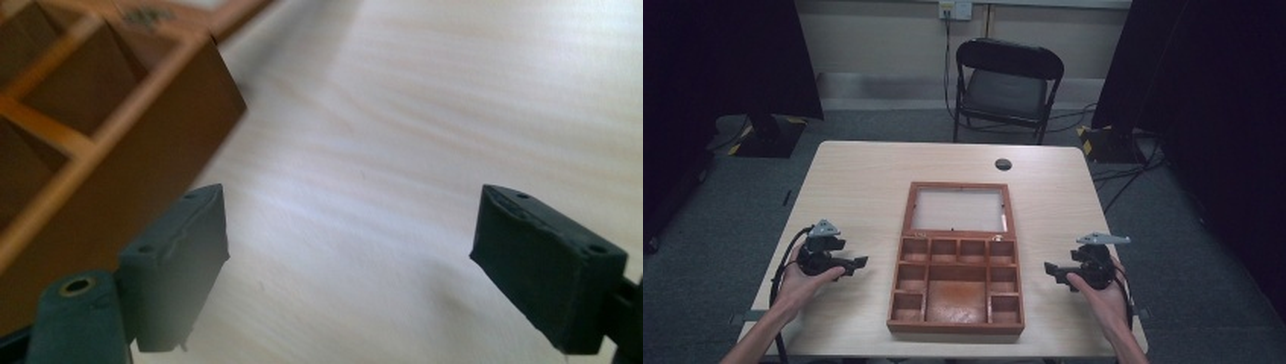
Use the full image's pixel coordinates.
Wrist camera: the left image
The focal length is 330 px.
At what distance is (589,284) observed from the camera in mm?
61

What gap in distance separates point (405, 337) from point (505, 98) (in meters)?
0.124

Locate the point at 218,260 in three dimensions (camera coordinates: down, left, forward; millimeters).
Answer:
(22, 28, 92)

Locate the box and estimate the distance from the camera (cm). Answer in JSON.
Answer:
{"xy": [143, 152], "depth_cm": 13.5}

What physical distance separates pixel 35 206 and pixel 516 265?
0.147m

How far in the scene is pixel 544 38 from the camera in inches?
6.96

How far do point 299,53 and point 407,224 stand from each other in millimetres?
123

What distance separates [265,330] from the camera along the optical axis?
0.132 m

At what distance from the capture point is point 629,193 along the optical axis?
13.4 cm

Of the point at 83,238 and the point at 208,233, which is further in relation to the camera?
the point at 83,238

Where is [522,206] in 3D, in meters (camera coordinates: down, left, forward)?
(0.006, -0.047, 0.076)

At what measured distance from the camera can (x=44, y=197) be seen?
0.368 ft

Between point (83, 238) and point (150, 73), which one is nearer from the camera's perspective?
point (83, 238)

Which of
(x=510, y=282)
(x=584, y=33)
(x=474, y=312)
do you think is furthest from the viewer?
(x=584, y=33)

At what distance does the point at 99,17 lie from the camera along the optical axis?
16.0 cm

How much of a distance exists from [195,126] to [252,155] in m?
0.032

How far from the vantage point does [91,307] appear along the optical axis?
0.055 m

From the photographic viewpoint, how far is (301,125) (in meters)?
0.176
